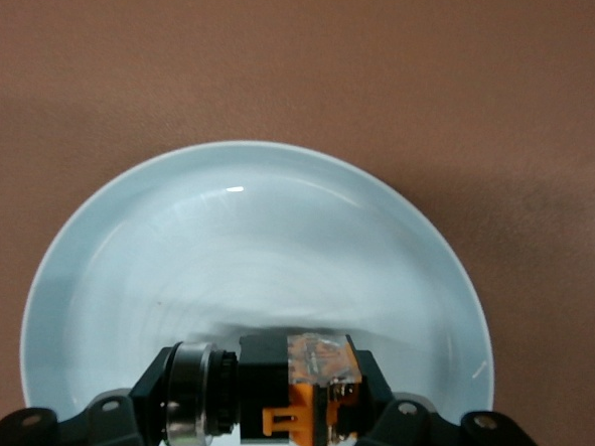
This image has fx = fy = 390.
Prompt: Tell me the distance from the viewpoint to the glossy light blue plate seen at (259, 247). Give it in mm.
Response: The glossy light blue plate seen at (259, 247) sits about 156 millimetres away.

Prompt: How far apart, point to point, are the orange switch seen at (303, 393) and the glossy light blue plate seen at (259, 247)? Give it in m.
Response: ~0.059 metres

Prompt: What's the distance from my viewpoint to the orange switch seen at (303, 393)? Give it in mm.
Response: The camera is 121 millimetres from the orange switch seen at (303, 393).

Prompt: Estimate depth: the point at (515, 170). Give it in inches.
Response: 6.0 inches from the camera.

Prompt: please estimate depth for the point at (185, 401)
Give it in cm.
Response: 12.2 centimetres from the camera.

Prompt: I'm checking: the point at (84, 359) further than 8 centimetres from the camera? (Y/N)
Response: Y

